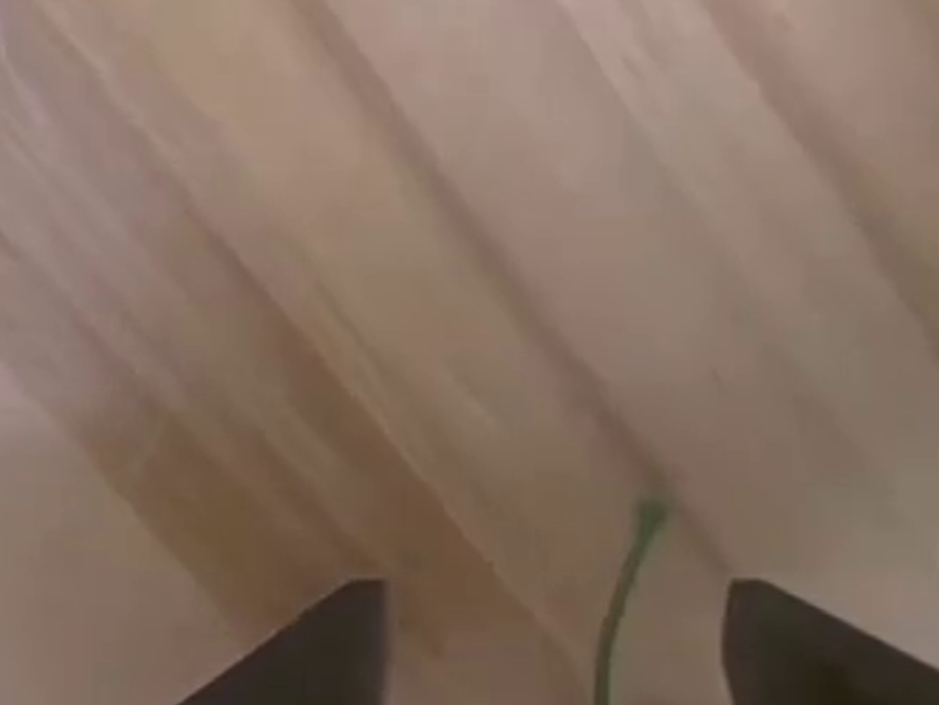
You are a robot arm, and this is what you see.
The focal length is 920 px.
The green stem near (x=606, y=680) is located 0.013 metres from the end effector's fingertips.
